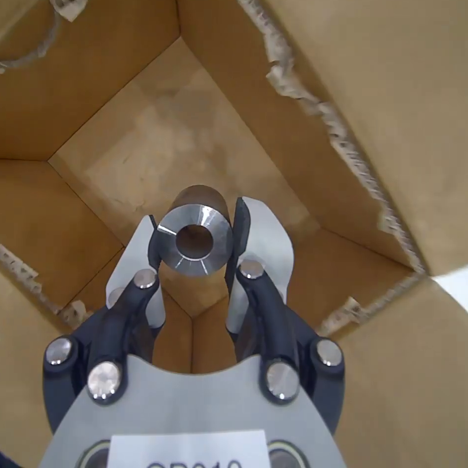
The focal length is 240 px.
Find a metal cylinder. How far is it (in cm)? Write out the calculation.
Location: (195, 242)
Opposite edges: (158, 230), (231, 230)
Apparent span = 231 - 158 = 73 px
Actual span ≈ 3.3 cm
Distance = focal length * actual span / apparent span = 240 * 3.3 / 73 = 10.8 cm
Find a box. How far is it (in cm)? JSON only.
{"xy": [177, 80], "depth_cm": 27.8}
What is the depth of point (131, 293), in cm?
8.2
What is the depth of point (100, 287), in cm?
23.2
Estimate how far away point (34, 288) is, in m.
0.174
